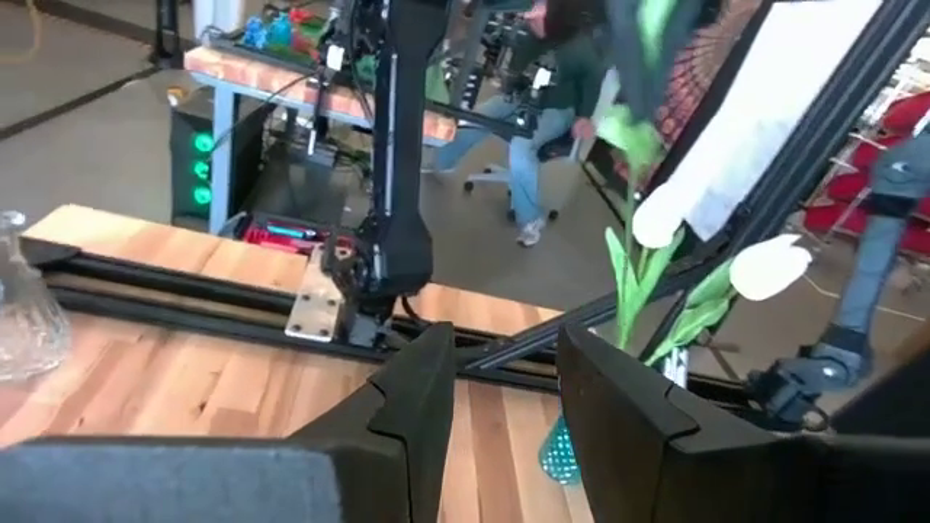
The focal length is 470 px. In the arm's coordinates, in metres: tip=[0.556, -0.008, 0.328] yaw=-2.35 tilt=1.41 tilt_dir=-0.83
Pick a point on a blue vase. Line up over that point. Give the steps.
Blue vase: pixel (557, 452)
Where the gripper would land: below the image
Gap right in the image ≈ 0.175 m
Gap up in the image ≈ 0.244 m
Image right, in the arm's axes = (cos(yaw), sin(yaw)) = (cos(-2.35), sin(-2.35)) = (-0.703, -0.711)
Image up, in the arm's axes = (-sin(yaw), cos(yaw)) = (0.711, -0.703)
Move = gap right × image right + gap up × image up = 0.175 × (-0.703, -0.711) + 0.244 × (0.711, -0.703) = (0.050, -0.296) m
New position = tip + move = (0.556, -0.008) + (0.050, -0.296) = (0.606, -0.304) m
Distance to move = √(0.050² + (-0.296)²) = 0.300 m
Lined up to begin with (within 0.02 m)? 0.300 ≥ 0.02, so no
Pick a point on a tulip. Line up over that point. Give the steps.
Tulip: pixel (770, 263)
Where the gripper would land: below the image
Gap right in the image ≈ 0.204 m
Gap up in the image ≈ 0.182 m
Image right, in the arm's axes = (cos(yaw), sin(yaw)) = (cos(-2.35), sin(-2.35)) = (-0.703, -0.711)
Image up, in the arm's axes = (-sin(yaw), cos(yaw)) = (0.711, -0.703)
Move = gap right × image right + gap up × image up = 0.204 × (-0.703, -0.711) + 0.182 × (0.711, -0.703) = (-0.014, -0.273) m
New position = tip + move = (0.556, -0.008) + (-0.014, -0.273) = (0.542, -0.281) m
Distance to move = √((-0.014)² + (-0.273)²) = 0.273 m
Lined up to begin with (within 0.02 m)? 0.273 ≥ 0.02, so no
